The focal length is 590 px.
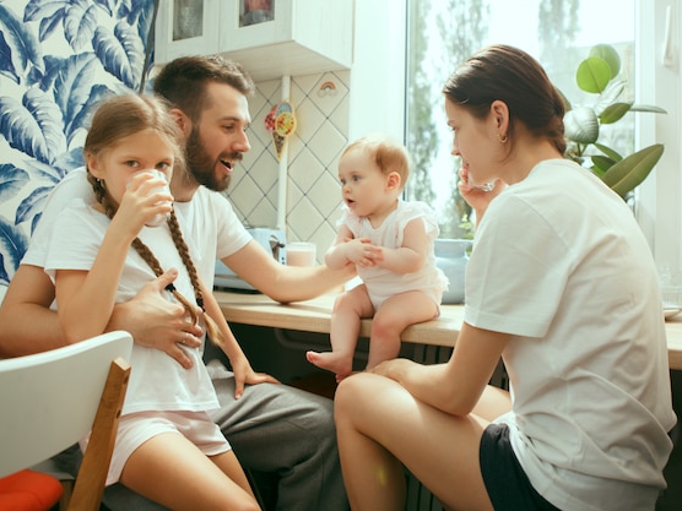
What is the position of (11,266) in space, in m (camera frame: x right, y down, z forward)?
(-1.14, 0.04, 2.06)

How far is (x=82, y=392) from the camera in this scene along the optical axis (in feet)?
2.64

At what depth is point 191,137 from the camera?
166 cm

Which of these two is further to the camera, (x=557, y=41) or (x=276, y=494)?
(x=557, y=41)

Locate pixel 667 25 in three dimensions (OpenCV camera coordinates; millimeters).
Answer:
(1067, -752, 1926)

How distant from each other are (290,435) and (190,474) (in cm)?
38

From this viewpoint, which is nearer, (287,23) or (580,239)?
(580,239)

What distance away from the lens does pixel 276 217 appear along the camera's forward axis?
2.50 metres

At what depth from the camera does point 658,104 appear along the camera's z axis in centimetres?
197

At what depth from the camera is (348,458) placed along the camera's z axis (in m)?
1.21

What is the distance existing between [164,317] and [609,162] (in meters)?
1.46

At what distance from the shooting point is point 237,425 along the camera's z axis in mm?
1430

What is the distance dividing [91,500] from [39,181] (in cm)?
158

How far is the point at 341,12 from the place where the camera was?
2.27 metres

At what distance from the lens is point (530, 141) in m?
1.12

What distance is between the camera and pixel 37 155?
6.95 ft

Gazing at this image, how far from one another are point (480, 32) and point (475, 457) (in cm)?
189

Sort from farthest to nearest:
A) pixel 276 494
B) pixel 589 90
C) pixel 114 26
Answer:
pixel 114 26 → pixel 589 90 → pixel 276 494

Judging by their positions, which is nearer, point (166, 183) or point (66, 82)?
point (166, 183)

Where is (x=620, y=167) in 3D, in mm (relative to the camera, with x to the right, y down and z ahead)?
(851, -269, 1801)

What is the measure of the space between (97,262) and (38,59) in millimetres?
1350

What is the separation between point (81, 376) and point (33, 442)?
0.10m

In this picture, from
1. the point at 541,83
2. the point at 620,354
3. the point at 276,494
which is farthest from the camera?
the point at 276,494
